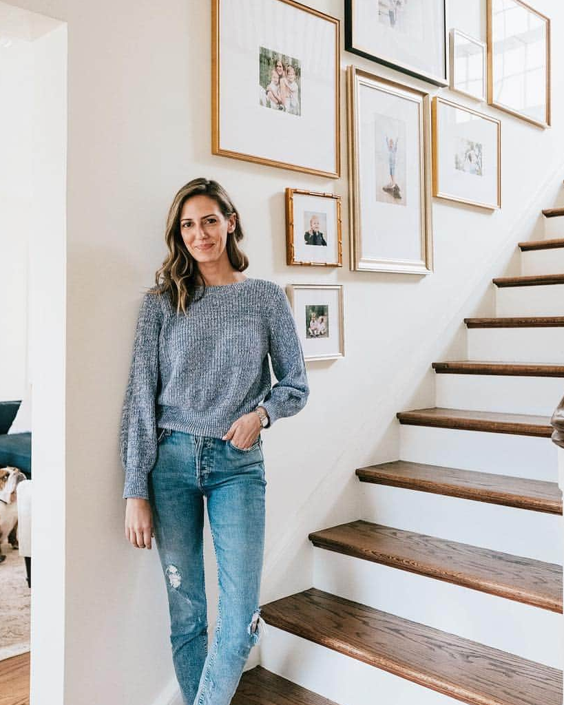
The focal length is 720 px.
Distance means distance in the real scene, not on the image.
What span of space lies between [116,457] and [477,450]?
4.32 ft

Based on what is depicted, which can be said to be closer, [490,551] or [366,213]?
[490,551]

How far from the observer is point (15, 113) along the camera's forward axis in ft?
14.5

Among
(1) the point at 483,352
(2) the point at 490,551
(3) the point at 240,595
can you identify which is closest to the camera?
(3) the point at 240,595

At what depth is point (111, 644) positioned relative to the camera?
195 cm

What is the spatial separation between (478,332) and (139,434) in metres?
1.78

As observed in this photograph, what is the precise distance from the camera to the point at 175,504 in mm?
1899

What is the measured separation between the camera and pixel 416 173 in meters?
2.85

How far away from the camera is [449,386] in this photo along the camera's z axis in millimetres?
2974

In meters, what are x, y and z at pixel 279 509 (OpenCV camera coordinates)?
(-0.01, 0.52, 2.36)

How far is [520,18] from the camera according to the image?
11.2 ft

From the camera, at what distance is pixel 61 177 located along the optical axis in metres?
1.87

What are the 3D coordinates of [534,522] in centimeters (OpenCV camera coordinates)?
(76, 51, 214)

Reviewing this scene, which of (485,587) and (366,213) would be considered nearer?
(485,587)

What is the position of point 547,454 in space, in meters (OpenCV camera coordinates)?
(0.89, 0.34, 2.39)

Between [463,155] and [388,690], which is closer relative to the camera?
[388,690]

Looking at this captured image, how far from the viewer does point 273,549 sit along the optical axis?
7.68ft

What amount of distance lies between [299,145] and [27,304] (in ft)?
17.5

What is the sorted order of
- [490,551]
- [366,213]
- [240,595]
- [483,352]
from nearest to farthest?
[240,595] → [490,551] → [366,213] → [483,352]

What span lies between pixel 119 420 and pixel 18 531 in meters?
2.14

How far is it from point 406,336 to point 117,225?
1.33 m

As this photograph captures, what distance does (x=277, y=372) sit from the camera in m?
2.00

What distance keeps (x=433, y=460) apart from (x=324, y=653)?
914mm
